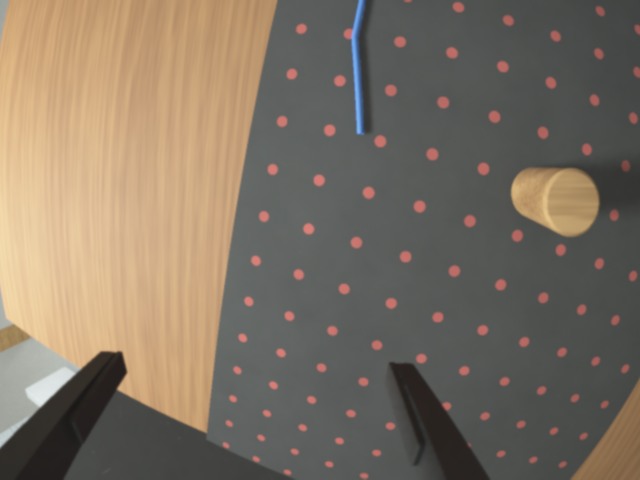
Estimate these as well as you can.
Farther one, the spot at (82, 126) or the cylinder seen at (557, 198)?
=> the spot at (82, 126)
Estimate depth: the spot at (632, 376).
=> 17.7 cm
Which lies at a shorter distance from the camera: the spot at (541, 48) or the spot at (555, 392)?
=> the spot at (541, 48)
need distance the spot at (119, 304) to the cylinder seen at (557, 198)
=> 32.7 cm
What's the spatial distance between the spot at (555, 392) and the spot at (85, 27)?
=> 48.2 cm
Is the spot at (85, 27) nearer than 40 cm to the camera or not? Return a boolean.
=> true
Does the spot at (119, 304) lie beyond 50 cm of the camera? Return a boolean.
=> false
